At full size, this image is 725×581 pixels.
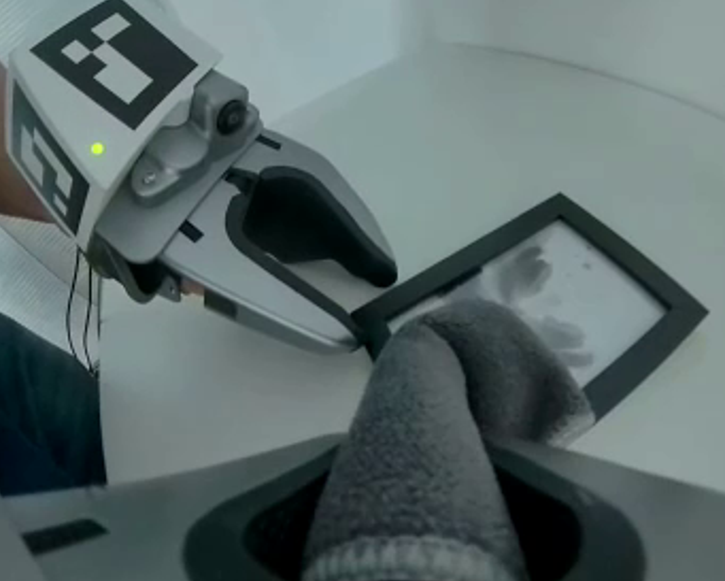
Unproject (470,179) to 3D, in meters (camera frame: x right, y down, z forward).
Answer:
(0.082, -0.086, 0.229)

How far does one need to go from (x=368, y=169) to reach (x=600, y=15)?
1.033 ft

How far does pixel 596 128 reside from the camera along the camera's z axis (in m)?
0.217

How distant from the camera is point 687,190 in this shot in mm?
153

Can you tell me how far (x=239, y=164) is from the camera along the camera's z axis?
0.535ft

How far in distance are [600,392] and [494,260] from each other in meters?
0.091

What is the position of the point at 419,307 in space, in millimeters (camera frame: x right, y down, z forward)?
(31, 9, 173)

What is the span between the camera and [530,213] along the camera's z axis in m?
0.178

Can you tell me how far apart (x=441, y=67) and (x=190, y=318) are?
43.4 centimetres

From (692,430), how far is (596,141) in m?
0.229

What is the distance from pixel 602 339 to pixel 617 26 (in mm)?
353

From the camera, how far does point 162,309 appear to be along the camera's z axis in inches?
10.49

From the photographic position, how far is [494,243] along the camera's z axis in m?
0.176

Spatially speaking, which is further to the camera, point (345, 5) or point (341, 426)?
point (345, 5)

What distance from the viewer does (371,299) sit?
196mm

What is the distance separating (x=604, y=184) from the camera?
0.598ft

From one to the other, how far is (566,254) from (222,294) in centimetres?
17.8

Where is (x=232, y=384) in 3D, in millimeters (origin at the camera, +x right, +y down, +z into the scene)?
(-82, 59, 197)

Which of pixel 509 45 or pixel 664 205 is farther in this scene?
pixel 509 45

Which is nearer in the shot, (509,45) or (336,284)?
(336,284)

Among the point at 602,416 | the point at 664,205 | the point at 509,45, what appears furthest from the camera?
the point at 509,45

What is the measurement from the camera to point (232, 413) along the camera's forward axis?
0.185 m

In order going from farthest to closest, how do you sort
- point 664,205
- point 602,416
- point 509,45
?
point 509,45
point 664,205
point 602,416
